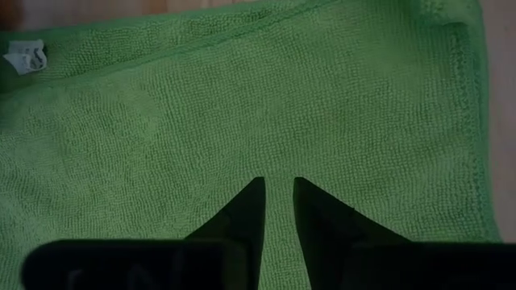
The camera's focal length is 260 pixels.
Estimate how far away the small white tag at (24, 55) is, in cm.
16.2
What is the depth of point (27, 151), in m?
0.169
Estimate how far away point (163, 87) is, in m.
0.153
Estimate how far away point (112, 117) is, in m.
0.159
